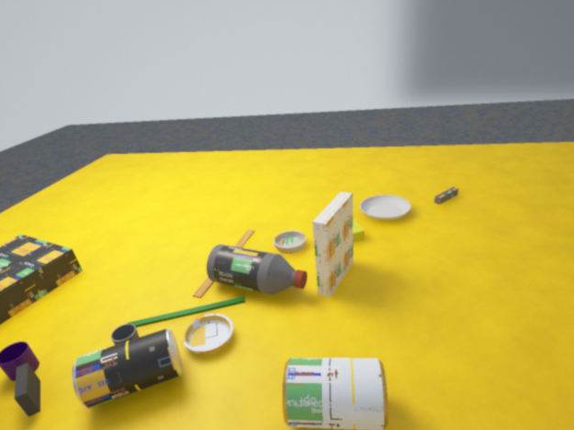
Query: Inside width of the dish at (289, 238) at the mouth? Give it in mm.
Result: 61
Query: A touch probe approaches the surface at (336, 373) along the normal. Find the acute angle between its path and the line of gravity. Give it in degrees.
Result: 4
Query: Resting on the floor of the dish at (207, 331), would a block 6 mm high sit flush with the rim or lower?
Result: Yes
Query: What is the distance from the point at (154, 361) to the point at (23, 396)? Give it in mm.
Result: 168
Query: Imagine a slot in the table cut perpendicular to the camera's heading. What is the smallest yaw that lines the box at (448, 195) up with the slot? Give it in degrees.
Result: 36
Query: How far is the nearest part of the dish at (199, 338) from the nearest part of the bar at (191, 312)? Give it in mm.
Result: 26
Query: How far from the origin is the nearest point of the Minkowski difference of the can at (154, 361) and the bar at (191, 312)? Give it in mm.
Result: 77
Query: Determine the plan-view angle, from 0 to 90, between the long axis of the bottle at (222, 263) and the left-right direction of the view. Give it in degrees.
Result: 24
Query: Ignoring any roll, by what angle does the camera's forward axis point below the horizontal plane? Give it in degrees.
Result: 28
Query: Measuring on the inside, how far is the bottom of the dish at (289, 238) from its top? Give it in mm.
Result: 12
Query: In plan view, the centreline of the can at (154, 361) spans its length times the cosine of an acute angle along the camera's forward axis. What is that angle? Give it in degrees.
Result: 72
